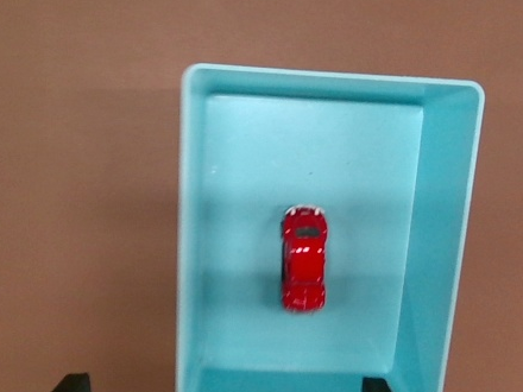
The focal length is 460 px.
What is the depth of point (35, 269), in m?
0.48
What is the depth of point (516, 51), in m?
0.46
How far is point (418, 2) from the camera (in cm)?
44.8
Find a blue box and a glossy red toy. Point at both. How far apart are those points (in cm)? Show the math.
Blue box: at (378, 149), depth ≈ 47.4 cm
Glossy red toy: at (303, 226), depth ≈ 45.2 cm
Difference across the image ≈ 11.2 cm
Depth difference = 47.4 - 45.2 = 2.2 cm
Total distance = sqrt(difference across the image^2 + depth difference^2) = sqrt(11.2^2 + 2.2^2) = 11.4 cm
